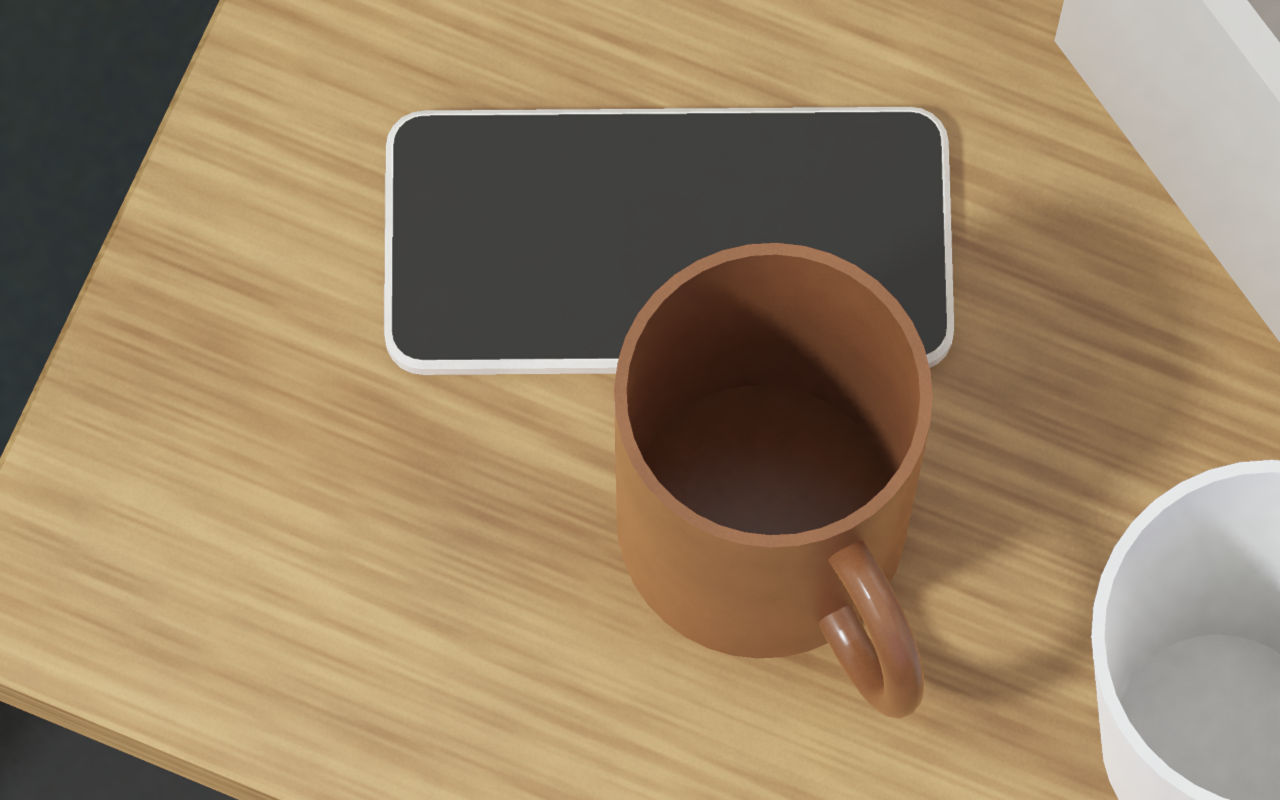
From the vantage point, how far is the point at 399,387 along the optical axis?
1.20 meters

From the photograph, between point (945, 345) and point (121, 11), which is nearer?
point (945, 345)

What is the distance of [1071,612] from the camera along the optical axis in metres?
1.18

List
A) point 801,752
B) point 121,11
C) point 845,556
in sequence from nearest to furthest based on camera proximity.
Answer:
1. point 845,556
2. point 801,752
3. point 121,11

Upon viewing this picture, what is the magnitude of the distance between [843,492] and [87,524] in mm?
201

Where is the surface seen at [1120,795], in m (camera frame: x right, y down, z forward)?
(0.124, 0.102, 1.154)

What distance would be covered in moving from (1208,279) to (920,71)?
97mm

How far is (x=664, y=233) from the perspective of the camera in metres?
1.20

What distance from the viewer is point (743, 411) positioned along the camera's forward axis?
3.910ft

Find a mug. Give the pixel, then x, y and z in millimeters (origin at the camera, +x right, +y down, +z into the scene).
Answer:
(775, 446), at (36, 12, 1189)

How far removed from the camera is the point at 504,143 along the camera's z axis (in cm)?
121.0

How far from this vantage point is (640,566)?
1154 millimetres

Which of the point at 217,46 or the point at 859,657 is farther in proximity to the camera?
the point at 217,46

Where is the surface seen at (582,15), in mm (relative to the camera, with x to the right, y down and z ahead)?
(-16, -106, 1230)

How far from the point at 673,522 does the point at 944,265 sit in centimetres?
15.4

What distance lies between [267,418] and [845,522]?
19.5 cm

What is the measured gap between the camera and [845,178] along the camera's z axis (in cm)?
120.7

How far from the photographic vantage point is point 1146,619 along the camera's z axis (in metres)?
1.14
